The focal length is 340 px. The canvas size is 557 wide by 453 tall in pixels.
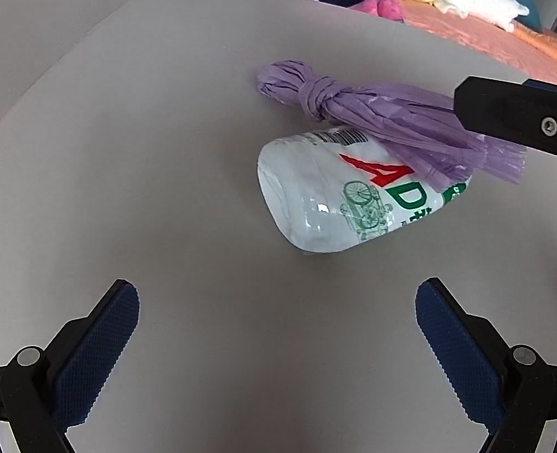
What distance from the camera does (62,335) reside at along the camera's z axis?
0.076 meters

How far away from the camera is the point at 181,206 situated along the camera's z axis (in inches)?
6.54

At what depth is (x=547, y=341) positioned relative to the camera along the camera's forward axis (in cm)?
14.4

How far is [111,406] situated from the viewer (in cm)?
11.3

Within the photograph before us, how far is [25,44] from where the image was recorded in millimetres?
179

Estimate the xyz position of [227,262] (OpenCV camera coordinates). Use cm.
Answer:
(-2.3, 1.6, 15.4)

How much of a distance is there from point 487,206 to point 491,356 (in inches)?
5.99

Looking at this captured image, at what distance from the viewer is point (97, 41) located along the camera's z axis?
242mm

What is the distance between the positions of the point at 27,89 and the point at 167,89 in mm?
125

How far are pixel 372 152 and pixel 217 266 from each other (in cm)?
8.8

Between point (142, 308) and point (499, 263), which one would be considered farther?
point (499, 263)

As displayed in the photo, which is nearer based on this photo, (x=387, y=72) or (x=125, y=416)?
(x=125, y=416)

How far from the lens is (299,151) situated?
0.137 metres

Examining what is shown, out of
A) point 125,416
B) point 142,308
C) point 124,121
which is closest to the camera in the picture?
point 125,416

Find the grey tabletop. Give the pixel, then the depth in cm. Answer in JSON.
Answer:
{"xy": [112, 176], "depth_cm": 17.1}

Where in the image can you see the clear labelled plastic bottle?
[345, 192]

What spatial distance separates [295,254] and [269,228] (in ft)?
0.059

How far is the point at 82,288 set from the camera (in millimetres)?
137

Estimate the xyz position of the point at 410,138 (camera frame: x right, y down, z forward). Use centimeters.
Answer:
(6.2, -4.0, 14.9)
